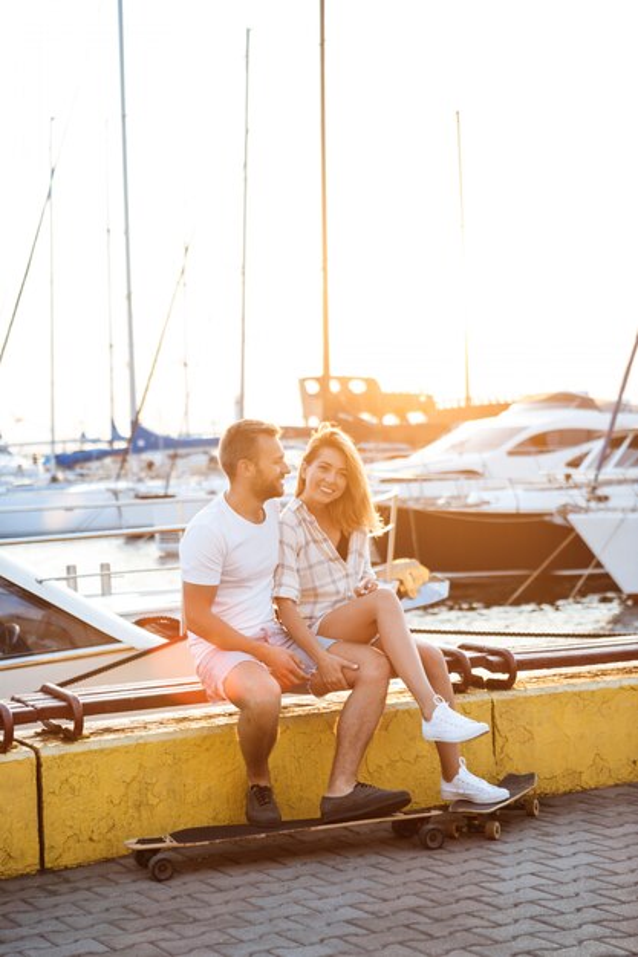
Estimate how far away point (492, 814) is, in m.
5.402
